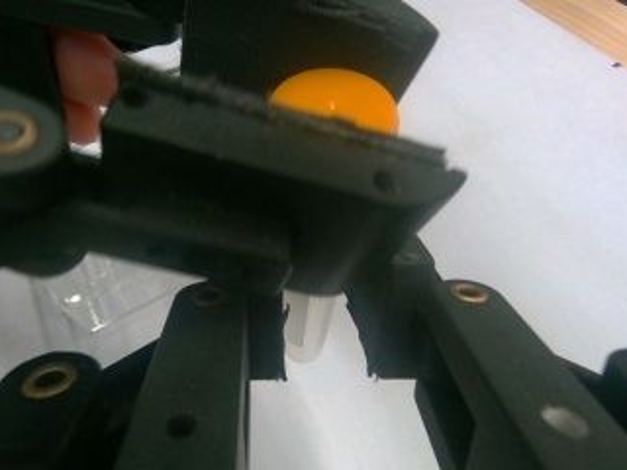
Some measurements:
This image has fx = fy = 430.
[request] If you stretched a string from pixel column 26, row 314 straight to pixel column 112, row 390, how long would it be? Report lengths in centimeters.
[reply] 18.2cm
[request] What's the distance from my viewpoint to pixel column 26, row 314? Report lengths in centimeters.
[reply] 20.3cm
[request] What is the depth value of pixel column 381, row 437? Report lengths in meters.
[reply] 0.180m
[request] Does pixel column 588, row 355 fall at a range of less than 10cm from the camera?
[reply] No
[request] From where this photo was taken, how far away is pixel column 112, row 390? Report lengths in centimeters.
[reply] 6.3cm
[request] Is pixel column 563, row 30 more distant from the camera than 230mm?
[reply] Yes
